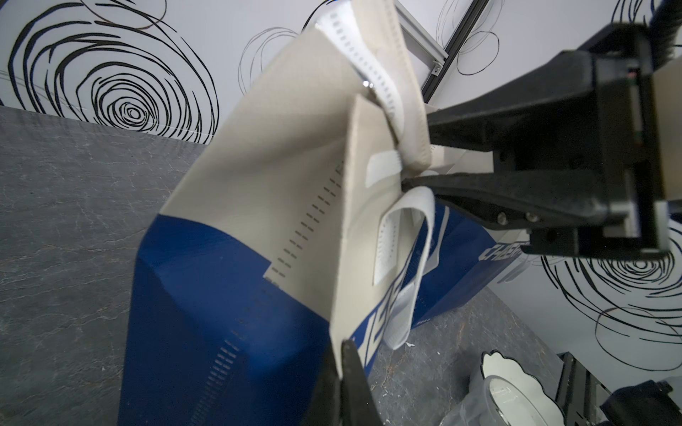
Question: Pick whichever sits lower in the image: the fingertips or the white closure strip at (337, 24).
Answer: the fingertips

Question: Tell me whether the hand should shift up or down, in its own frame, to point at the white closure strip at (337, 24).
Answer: up

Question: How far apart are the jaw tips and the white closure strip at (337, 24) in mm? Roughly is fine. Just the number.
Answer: 105

